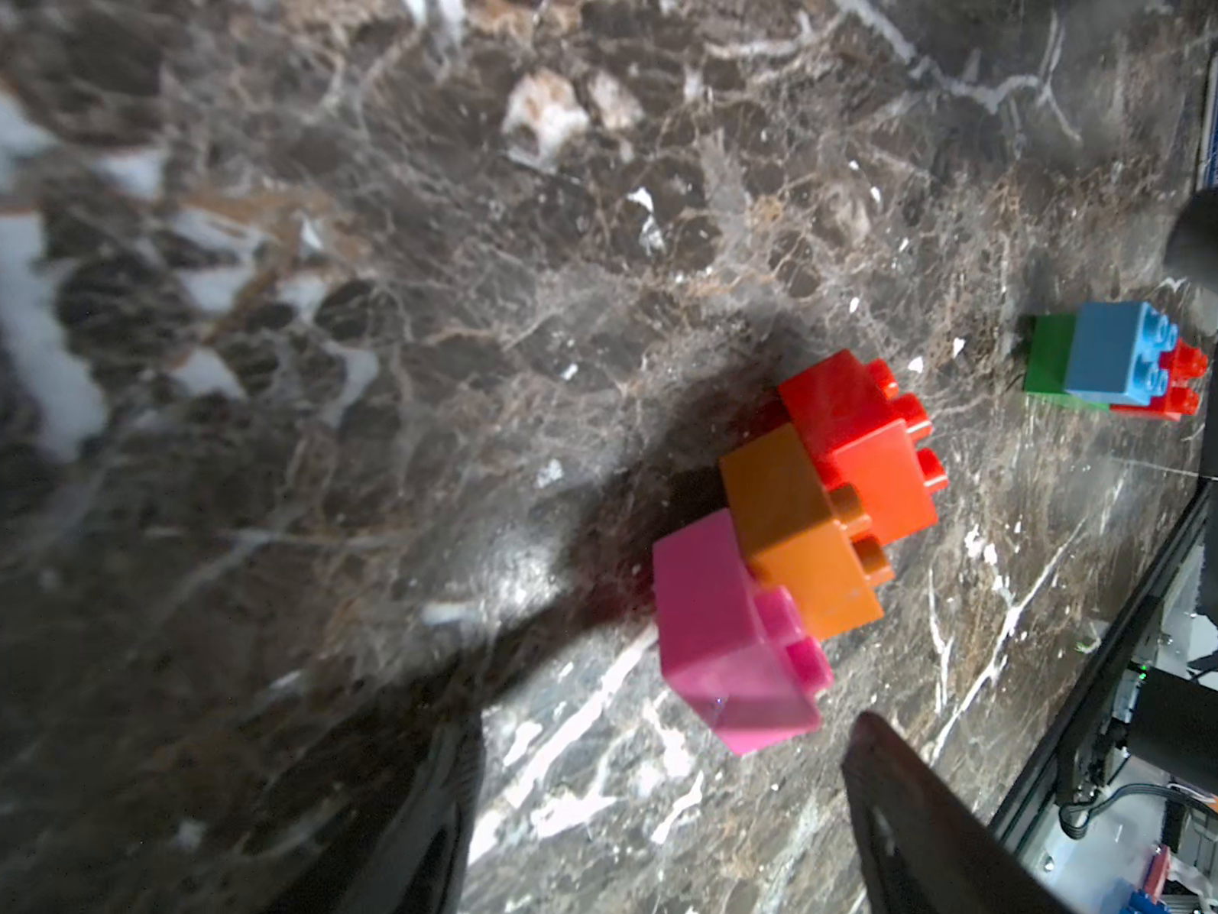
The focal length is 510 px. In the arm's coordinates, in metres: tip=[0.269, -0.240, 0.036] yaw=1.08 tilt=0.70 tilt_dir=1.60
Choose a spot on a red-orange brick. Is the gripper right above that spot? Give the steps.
Red-orange brick: at (862, 444)
Going straight down, the gripper lands at: (595, 680)
Offset right in the image ≈ 0.044 m
Offset up in the image ≈ 0.049 m
Image right, in the arm's axes = (cos(yaw), sin(yaw)) = (cos(1.08), sin(1.08)) = (0.471, 0.882)
Image up, in the arm's axes = (-sin(yaw), cos(yaw)) = (-0.882, 0.471)
Move = offset right × image right + offset up × image up = 0.044 × (0.471, 0.882) + 0.049 × (-0.882, 0.471) = (-0.022, 0.062) m
New position = tip + move = (0.269, -0.240) + (-0.022, 0.062) = (0.247, -0.178) m
Distance to move = √((-0.022)² + 0.062²) = 0.066 m
Lined up (within 0.02 m)? 0.066 ≥ 0.02, so no
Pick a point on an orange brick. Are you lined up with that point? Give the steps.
Orange brick: at (798, 547)
Going straight down, the gripper lands at: (595, 680)
Offset right in the image ≈ 0.025 m
Offset up in the image ≈ 0.032 m
Image right, in the arm's axes = (cos(yaw), sin(yaw)) = (cos(1.08), sin(1.08)) = (0.471, 0.882)
Image up, in the arm's axes = (-sin(yaw), cos(yaw)) = (-0.882, 0.471)
Move = offset right × image right + offset up × image up = 0.025 × (0.471, 0.882) + 0.032 × (-0.882, 0.471) = (-0.016, 0.037) m
New position = tip + move = (0.269, -0.240) + (-0.016, 0.037) = (0.253, -0.203) m
Distance to move = √((-0.016)² + 0.037²) = 0.040 m
Lined up (within 0.02 m)? 0.040 ≥ 0.02, so no
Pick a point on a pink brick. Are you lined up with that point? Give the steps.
Pink brick: at (726, 659)
Going straight down, the gripper lands at: (595, 680)
Offset right in the image ≈ 0.007 m
Offset up in the image ≈ 0.016 m
Image right, in the arm's axes = (cos(yaw), sin(yaw)) = (cos(1.08), sin(1.08)) = (0.471, 0.882)
Image up, in the arm's axes = (-sin(yaw), cos(yaw)) = (-0.882, 0.471)
Move = offset right × image right + offset up × image up = 0.007 × (0.471, 0.882) + 0.016 × (-0.882, 0.471) = (-0.011, 0.014) m
New position = tip + move = (0.269, -0.240) + (-0.011, 0.014) = (0.258, -0.226) m
Distance to move = √((-0.011)² + 0.014²) = 0.018 m
Lined up (within 0.02 m)? 0.018 < 0.02, so yes
